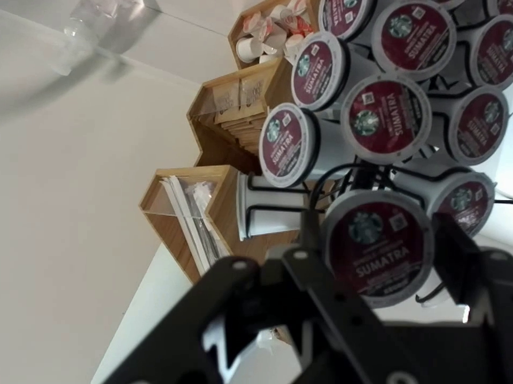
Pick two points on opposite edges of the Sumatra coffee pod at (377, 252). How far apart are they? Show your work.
Actual size: about 4.6 cm
Endpoints: (377, 190), (377, 308)
Size in the image = 308 - 190 = 118 px
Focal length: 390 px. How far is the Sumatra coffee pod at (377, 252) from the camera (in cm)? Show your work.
Depth = focal length * actual size / size in the image = 390 * 4.6 / 118 = 15.2 cm
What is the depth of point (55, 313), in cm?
52.3
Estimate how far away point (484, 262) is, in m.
0.121
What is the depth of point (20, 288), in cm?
52.3
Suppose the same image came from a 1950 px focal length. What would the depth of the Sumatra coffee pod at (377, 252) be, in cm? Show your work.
Depth = focal length * actual size / size in the image = 1950 * 4.6 / 118 = 76.0 cm
